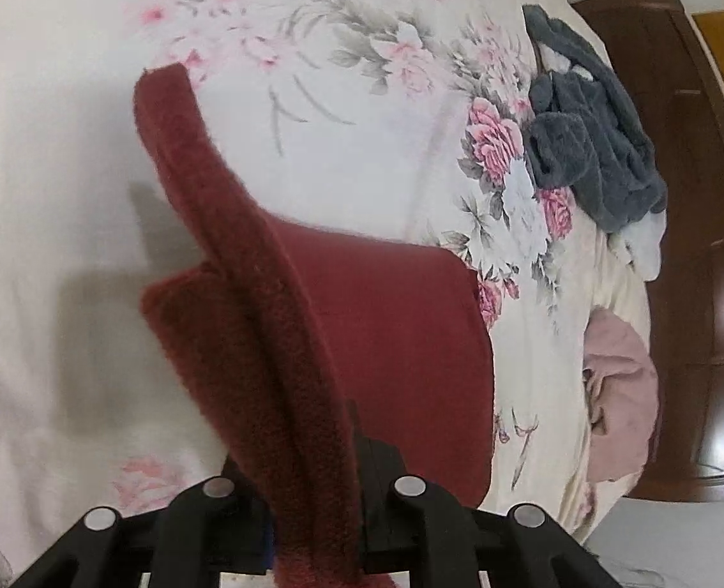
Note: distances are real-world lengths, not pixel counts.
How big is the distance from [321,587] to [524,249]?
1.766 feet

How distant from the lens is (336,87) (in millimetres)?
349

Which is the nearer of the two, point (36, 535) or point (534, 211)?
point (36, 535)

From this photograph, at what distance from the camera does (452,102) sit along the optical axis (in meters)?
0.464

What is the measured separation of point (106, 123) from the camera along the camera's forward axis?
0.691 ft

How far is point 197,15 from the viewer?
256 mm

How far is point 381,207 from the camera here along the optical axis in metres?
0.372

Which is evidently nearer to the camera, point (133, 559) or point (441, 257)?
point (133, 559)

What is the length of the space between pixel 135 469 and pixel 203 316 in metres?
0.193

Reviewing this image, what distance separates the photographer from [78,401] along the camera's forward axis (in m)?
0.181

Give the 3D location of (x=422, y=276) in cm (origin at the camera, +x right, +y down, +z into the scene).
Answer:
(6.1, -1.7, 38.7)

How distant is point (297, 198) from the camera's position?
12.32 inches

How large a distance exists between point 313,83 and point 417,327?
25.3cm

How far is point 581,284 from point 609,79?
493mm

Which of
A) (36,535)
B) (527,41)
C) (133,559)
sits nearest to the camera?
(133,559)

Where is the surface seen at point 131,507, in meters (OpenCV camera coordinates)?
(-0.143, 0.136, 0.189)

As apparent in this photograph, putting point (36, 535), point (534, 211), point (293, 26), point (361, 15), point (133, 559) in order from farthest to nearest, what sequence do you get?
point (534, 211) → point (361, 15) → point (293, 26) → point (36, 535) → point (133, 559)

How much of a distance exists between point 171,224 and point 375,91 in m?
0.265

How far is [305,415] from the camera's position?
7.9 cm

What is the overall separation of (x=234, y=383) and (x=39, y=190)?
0.712 feet

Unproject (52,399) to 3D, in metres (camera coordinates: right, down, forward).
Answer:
(-0.180, 0.062, 0.170)

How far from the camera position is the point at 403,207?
0.391 m

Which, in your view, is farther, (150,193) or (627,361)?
(627,361)
